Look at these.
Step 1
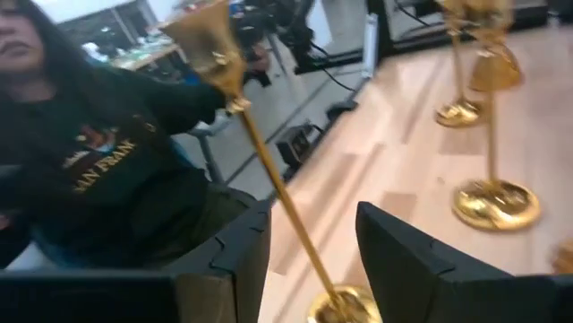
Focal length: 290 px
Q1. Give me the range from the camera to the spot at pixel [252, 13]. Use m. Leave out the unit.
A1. 0.719

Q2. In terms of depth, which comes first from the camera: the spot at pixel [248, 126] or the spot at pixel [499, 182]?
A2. spot at pixel [248, 126]

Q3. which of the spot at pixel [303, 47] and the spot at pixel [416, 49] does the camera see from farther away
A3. spot at pixel [303, 47]

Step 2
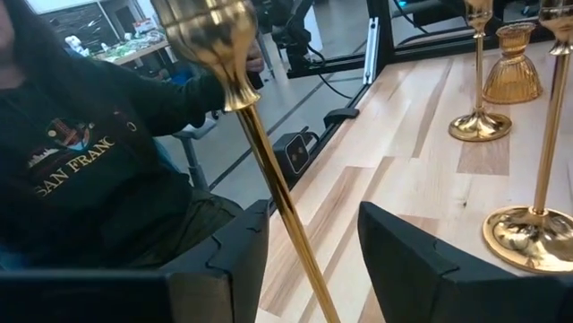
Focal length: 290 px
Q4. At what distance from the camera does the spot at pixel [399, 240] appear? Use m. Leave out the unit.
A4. 0.072

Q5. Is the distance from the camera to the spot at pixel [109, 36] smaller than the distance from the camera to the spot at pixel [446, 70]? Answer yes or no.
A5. no

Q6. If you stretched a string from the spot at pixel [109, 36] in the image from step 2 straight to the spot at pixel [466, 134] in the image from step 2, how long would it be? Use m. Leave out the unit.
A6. 3.331

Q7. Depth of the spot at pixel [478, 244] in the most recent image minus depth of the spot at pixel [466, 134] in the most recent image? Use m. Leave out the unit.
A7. -0.119

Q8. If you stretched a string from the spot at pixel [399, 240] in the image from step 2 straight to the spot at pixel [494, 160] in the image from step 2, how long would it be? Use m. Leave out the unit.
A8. 0.310

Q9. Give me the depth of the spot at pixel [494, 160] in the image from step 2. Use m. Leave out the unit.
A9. 0.311

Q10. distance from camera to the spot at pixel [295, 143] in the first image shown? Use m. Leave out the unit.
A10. 0.437

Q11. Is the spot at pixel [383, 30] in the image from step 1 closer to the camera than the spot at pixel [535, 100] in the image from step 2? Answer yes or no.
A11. no

